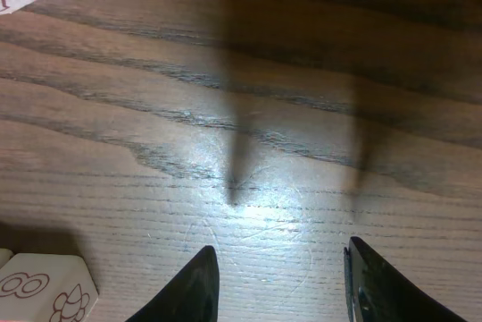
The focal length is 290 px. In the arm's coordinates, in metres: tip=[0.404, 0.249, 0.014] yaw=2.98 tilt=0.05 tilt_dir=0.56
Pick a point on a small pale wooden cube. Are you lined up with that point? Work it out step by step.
Small pale wooden cube: pixel (43, 290)
Where the gripper would land: (276, 224)
Gap right in the image: about -0.094 m
Gap up in the image: about -0.025 m
Image right, in the arm's axes = (cos(yaw), sin(yaw)) = (cos(2.98), sin(2.98)) = (-0.987, 0.161)
Image up, in the arm's axes = (-sin(yaw), cos(yaw)) = (-0.161, -0.987)
Move = gap right * image right + gap up * image up = -0.094 * (-0.987, 0.161) + (-0.025) * (-0.161, -0.987) = (0.097, 0.010) m
Goal = tip + move = (0.404, 0.249) + (0.097, 0.010) = (0.501, 0.259) m
Length of the move = sqrt(0.097^2 + 0.010^2) = 0.098 m
Lined up (within 0.02 m)? 0.098 >= 0.02, so no
